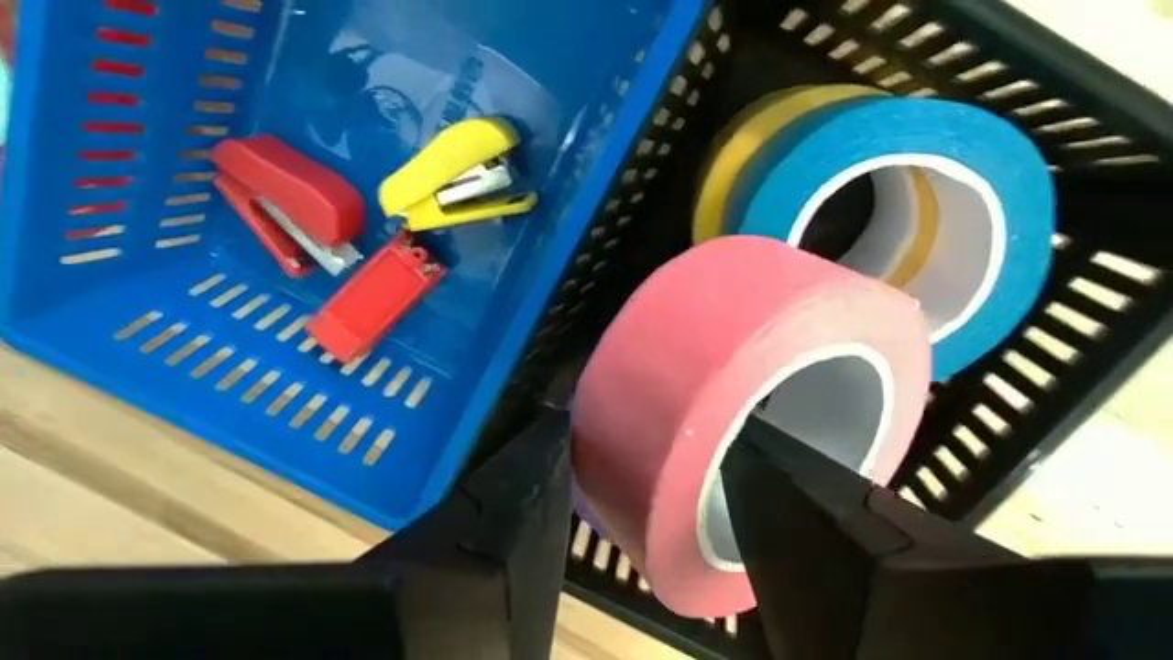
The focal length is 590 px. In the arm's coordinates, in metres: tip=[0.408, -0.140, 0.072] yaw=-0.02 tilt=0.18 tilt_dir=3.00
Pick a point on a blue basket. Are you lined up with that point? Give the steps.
Blue basket: at (239, 367)
Spot straight below the gripper: (657, 429)
Gap right in the picture ~ -0.117 m
Gap up in the picture ~ -0.010 m, after correcting for the viewing angle (in raw pixels, the point is above the landing spot)
Picture right, in the arm's axes = (cos(yaw), sin(yaw)) = (cos(-0.02), sin(-0.02)) = (1.000, -0.020)
Picture up, in the arm's axes = (-sin(yaw), cos(yaw)) = (0.020, 1.000)
Move = gap right * picture right + gap up * picture up = -0.117 * (1.000, -0.020) + (-0.010) * (0.020, 1.000) = (-0.117, -0.008) m
New position = tip + move = (0.408, -0.140) + (-0.117, -0.008) = (0.291, -0.148) m
Length of the move = sqrt((-0.117)**2 + (-0.008)**2) = 0.117 m
Lined up (within 0.02 m)? 0.117 >= 0.02, so no
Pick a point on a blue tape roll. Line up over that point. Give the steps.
Blue tape roll: at (953, 184)
Spot straight below the gripper: (657, 429)
Gap right in the picture ~ 0.052 m
Gap up in the picture ~ 0.043 m
Picture right, in the arm's axes = (cos(yaw), sin(yaw)) = (cos(-0.02), sin(-0.02)) = (1.000, -0.020)
Picture up, in the arm's axes = (-sin(yaw), cos(yaw)) = (0.020, 1.000)
Move = gap right * picture right + gap up * picture up = 0.052 * (1.000, -0.020) + 0.043 * (0.020, 1.000) = (0.053, 0.042) m
New position = tip + move = (0.408, -0.140) + (0.053, 0.042) = (0.461, -0.098) m
Length of the move = sqrt(0.053**2 + 0.042**2) = 0.068 m
Lined up already (within 0.02 m)? 0.068 >= 0.02, so no
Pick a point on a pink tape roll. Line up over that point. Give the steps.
Pink tape roll: at (735, 396)
Spot straight below the gripper: (657, 429)
Gap right in the picture ~ 0.013 m
Gap up in the picture ~ 0.017 m
Picture right, in the arm's axes = (cos(yaw), sin(yaw)) = (cos(-0.02), sin(-0.02)) = (1.000, -0.020)
Picture up, in the arm's axes = (-sin(yaw), cos(yaw)) = (0.020, 1.000)
Move = gap right * picture right + gap up * picture up = 0.013 * (1.000, -0.020) + 0.017 * (0.020, 1.000) = (0.013, 0.017) m
New position = tip + move = (0.408, -0.140) + (0.013, 0.017) = (0.421, -0.123) m
Length of the move = sqrt(0.013**2 + 0.017**2) = 0.021 m
Lined up already (within 0.02 m)? 0.021 >= 0.02, so no
